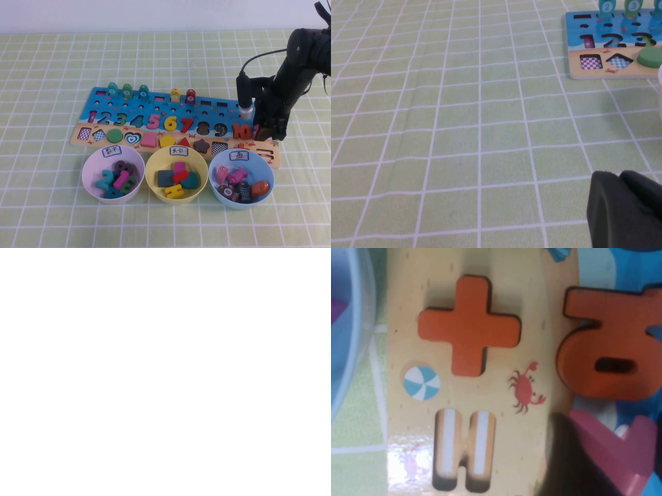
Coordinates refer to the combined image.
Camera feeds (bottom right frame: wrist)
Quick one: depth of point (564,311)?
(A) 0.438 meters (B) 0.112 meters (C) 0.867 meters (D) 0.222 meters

B

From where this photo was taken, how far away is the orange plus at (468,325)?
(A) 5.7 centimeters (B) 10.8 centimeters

B

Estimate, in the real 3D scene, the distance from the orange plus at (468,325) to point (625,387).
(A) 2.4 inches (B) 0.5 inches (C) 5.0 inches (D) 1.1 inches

A

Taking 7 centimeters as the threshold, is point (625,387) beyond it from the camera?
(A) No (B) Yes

B

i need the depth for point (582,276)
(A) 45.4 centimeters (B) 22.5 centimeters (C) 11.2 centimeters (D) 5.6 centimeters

C

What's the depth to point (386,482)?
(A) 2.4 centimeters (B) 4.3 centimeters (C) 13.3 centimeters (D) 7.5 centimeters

C

